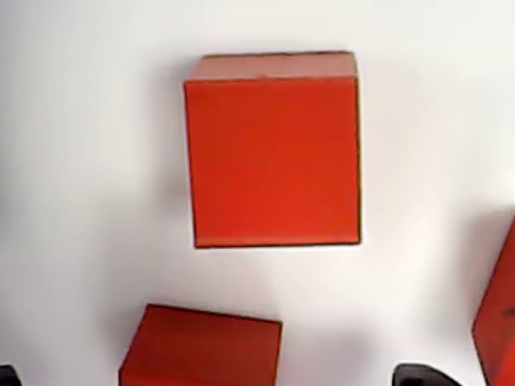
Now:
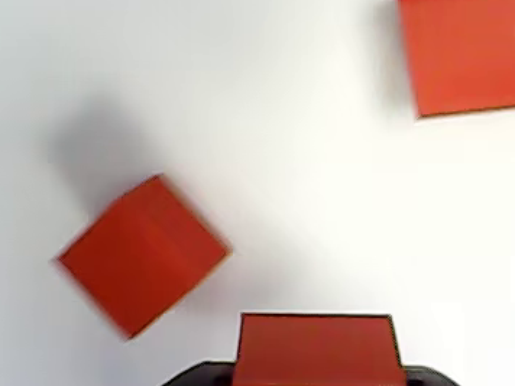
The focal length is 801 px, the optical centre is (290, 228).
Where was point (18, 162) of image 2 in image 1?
out of view
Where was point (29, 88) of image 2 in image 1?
out of view
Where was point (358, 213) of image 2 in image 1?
[102, 322]
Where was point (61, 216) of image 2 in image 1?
out of view
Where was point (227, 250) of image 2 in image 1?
out of view
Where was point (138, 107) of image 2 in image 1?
out of view
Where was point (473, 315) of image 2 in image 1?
out of view
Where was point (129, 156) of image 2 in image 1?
out of view
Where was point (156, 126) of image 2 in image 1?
out of view
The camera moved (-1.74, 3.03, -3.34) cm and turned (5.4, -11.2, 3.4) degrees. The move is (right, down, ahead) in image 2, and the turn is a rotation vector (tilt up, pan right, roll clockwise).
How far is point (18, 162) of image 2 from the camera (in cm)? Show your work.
In image 1: out of view, so can't triangulate
Depth by eye ≈ 17.2 cm
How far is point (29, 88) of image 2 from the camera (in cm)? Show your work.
In image 1: out of view, so can't triangulate
Depth by eye ≈ 16.6 cm
